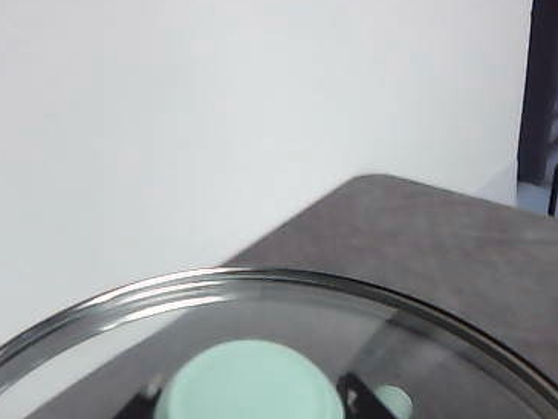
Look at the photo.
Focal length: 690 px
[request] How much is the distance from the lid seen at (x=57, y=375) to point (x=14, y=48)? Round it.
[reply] About 52 cm.
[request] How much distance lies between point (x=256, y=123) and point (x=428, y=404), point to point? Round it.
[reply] About 77 cm.
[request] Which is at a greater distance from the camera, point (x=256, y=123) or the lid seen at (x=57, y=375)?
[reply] Point (x=256, y=123).
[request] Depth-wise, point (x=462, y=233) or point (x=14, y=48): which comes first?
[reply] Point (x=14, y=48).
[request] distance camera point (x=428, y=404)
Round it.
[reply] About 16 cm.
